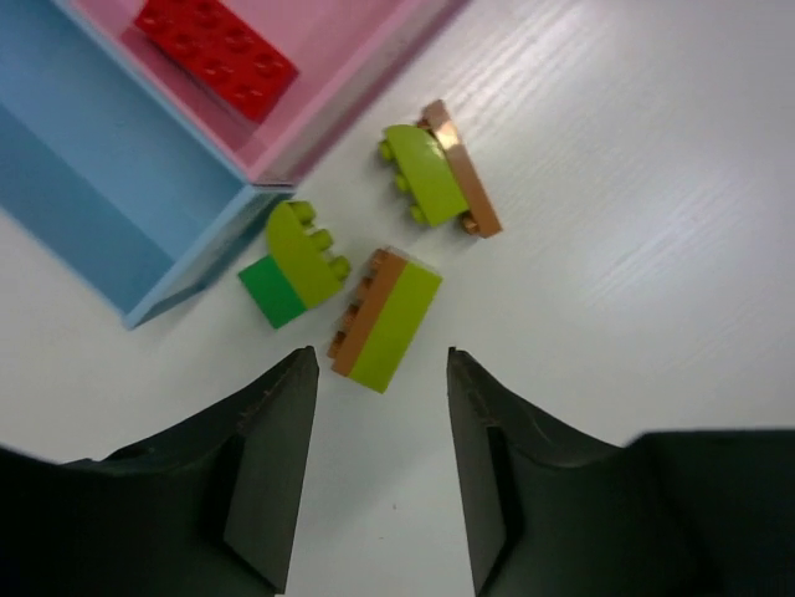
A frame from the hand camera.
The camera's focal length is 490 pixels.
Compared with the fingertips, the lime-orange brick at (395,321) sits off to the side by 0.4 cm to the right.
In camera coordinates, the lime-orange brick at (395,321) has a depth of 22.8 cm.
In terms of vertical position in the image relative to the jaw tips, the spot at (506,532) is further down.
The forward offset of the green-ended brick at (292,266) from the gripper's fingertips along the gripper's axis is 7.3 cm.
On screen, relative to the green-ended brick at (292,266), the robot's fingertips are lower.
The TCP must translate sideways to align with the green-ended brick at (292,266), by 4.3 cm to the left.
